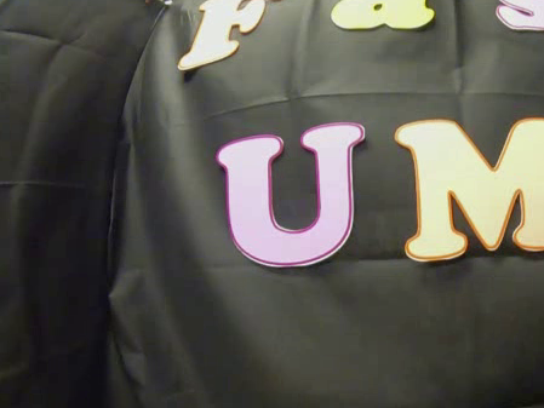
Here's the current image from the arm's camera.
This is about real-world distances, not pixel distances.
Pixel (290, 84) and pixel (410, 6): distance? Answer: about 35.3 cm
need distance pixel (228, 294) to pixel (517, 349) Answer: about 58.0 cm
How far from the camera would you say pixel (410, 6) is? Answer: about 77.8 cm
quick q: pixel (253, 27) under 220 cm from the cam? Yes or no? Answer: yes
Relative to the camera, is pixel (290, 84) nearer than pixel (517, 349)? Yes or no? Answer: no
